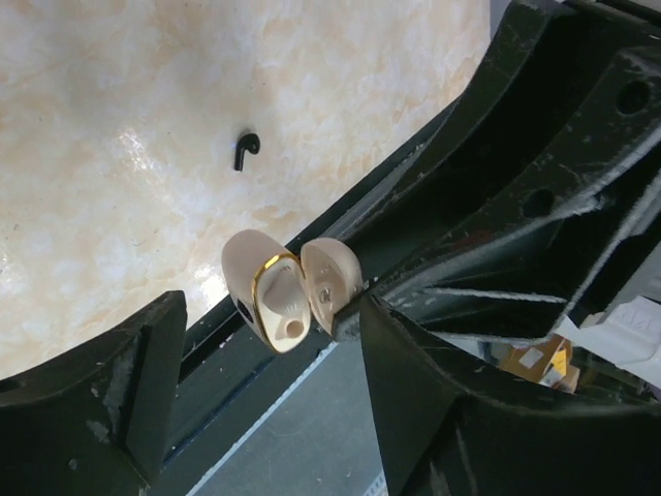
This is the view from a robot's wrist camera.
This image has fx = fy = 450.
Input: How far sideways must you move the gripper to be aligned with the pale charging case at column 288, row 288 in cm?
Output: right by 0.7 cm
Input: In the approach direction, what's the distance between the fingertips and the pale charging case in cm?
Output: approx. 1.0 cm
